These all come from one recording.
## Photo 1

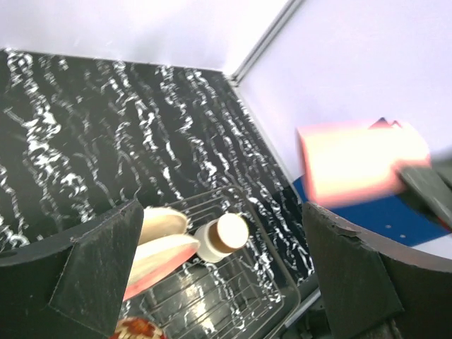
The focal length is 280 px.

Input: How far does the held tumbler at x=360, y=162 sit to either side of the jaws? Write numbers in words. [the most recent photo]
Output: twelve centimetres to the right
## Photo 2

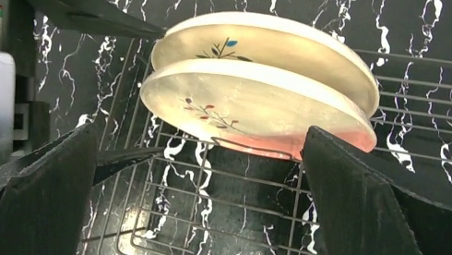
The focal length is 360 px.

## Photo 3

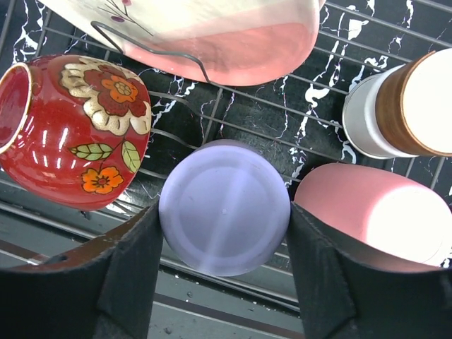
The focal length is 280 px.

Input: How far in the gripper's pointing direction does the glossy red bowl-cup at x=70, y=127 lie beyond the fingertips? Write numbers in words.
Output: four centimetres
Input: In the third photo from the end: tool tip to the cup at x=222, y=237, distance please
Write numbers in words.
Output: thirty-four centimetres
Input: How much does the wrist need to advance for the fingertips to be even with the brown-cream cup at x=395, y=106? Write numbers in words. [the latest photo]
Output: six centimetres
